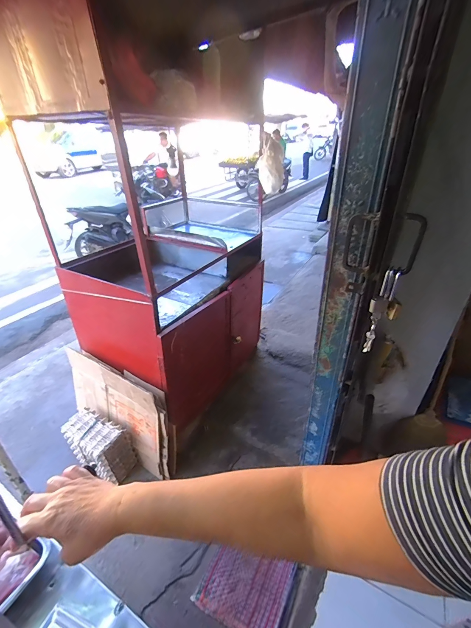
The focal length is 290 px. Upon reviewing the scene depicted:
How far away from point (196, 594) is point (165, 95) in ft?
5.73

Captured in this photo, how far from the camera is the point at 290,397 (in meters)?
1.78

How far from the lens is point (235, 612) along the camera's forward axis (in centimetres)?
104.8

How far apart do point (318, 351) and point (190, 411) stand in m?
0.95

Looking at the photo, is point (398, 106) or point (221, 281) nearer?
point (398, 106)

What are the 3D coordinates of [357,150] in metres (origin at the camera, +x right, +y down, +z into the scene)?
(0.234, -0.315, 0.564)

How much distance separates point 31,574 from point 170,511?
47.5cm

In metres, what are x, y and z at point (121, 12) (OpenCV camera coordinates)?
(-0.566, -1.494, 1.426)

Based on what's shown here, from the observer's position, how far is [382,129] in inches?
20.50

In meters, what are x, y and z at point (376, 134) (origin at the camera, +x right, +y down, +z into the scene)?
(0.255, -0.326, 0.531)

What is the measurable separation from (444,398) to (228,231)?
1498 mm

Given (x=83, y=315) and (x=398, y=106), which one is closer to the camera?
(x=398, y=106)

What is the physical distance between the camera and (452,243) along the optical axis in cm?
120.6

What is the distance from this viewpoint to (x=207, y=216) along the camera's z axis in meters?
1.97

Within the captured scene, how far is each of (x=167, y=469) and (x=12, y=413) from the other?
1.16m

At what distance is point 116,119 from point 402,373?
126.9 cm

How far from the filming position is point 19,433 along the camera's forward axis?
1.76 meters

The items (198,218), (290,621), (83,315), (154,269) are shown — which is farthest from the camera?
(198,218)

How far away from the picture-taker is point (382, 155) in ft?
1.76

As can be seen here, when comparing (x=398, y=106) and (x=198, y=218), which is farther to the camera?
(x=198, y=218)

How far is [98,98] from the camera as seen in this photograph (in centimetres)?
78.5

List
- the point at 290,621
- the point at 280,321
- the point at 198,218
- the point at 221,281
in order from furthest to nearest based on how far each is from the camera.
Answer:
the point at 280,321, the point at 198,218, the point at 221,281, the point at 290,621

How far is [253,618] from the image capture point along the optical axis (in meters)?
1.04
